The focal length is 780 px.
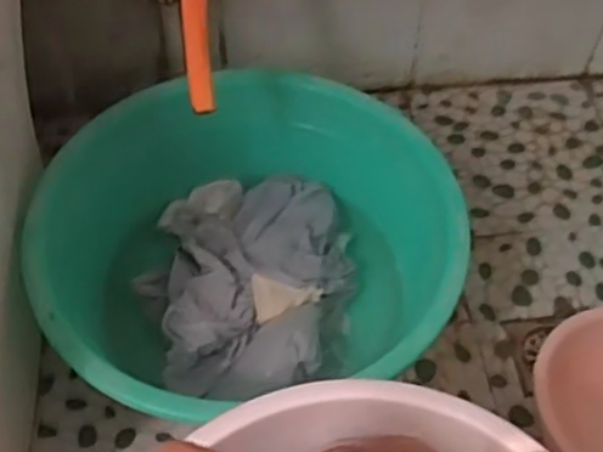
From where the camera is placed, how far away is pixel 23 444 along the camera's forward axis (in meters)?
0.821

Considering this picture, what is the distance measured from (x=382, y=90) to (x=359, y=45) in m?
0.087

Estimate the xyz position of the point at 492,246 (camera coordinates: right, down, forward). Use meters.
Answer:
(0.249, 0.026, 1.010)

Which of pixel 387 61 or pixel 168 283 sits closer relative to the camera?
pixel 168 283

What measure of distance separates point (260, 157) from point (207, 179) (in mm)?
75

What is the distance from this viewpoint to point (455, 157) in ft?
3.557

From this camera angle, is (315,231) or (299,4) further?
(299,4)

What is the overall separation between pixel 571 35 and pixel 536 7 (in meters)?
0.073

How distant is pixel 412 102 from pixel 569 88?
23.5 cm

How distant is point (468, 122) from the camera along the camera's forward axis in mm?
1125

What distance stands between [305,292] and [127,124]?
0.968 feet

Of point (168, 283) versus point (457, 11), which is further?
point (457, 11)

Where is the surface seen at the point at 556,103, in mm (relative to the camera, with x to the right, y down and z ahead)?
(373, -179, 1136)

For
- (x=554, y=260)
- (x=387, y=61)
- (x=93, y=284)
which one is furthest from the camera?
(x=387, y=61)

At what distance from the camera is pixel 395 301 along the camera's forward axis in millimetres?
904

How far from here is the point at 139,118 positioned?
0.947m

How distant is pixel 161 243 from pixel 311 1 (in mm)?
372

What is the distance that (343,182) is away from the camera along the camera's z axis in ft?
3.194

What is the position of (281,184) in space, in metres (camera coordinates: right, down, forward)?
(-0.025, -0.053, 0.990)

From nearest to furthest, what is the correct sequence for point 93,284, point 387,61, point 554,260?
point 93,284 → point 554,260 → point 387,61

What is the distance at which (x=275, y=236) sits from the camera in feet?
3.007

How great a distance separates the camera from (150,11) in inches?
40.99

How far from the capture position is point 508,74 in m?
1.167
